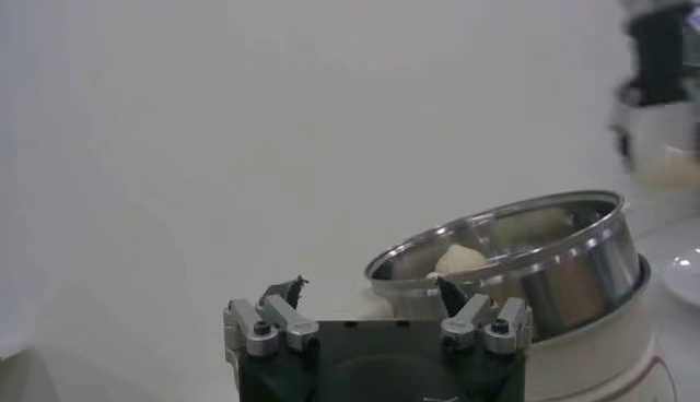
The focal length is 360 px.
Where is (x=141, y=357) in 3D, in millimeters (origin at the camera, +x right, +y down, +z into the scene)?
(-390, 282, 670)

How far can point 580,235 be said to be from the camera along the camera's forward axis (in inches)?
11.77

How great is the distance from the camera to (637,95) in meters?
0.464

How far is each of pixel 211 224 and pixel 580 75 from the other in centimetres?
87.6

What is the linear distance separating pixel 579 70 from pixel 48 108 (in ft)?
3.599

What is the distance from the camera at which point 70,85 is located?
65.0cm

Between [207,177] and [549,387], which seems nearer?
[549,387]

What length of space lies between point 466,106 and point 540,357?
59.7 cm

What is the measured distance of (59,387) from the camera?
0.648 metres

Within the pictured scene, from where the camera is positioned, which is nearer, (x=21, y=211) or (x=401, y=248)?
(x=401, y=248)

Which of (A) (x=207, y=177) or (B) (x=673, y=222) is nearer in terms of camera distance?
(A) (x=207, y=177)

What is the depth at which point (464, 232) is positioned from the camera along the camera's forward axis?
55.3 cm

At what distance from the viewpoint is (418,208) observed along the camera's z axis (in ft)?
2.488

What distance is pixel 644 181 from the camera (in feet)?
1.557

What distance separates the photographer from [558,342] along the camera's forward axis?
294 millimetres

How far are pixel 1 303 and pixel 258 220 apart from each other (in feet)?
1.524

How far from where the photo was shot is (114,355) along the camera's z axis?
662 millimetres

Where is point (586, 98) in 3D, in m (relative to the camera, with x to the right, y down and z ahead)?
(0.548, -0.250, 0.828)

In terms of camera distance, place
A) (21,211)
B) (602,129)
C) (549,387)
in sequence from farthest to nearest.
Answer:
(602,129), (21,211), (549,387)

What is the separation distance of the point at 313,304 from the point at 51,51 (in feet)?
2.191

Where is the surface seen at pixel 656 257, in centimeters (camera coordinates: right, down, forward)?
(62.2, 10.2, 72.5)

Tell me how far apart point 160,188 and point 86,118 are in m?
0.179

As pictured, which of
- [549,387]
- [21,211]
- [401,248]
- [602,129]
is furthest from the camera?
[602,129]
